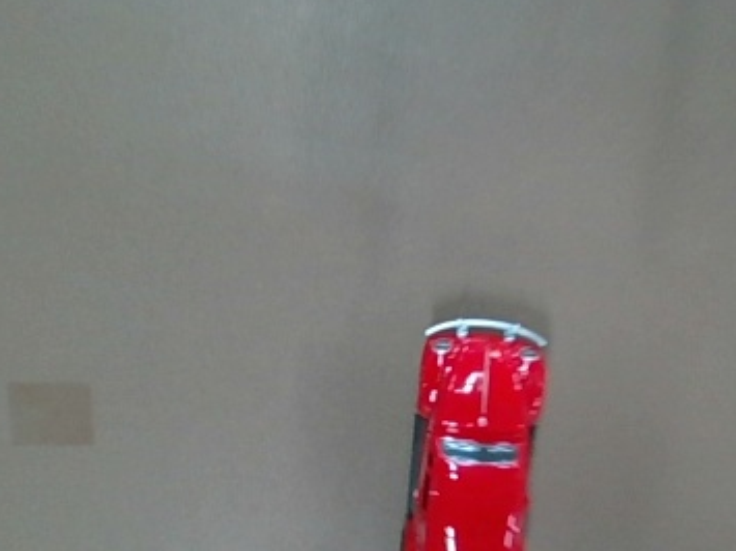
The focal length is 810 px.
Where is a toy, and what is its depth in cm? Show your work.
Pixel: (471, 475)
Endpoints: (413, 466), (529, 478)
Size in the image = sqrt((529 - 413)^2 + (478 - 466)^2) = 117 px
True size ≈ 4.1 cm
Depth = focal length * true size / size in the image = 810 * 4.1 / 117 = 28.4 cm
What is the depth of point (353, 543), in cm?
30.8
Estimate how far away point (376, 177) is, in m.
0.282
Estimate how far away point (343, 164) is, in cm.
28.0
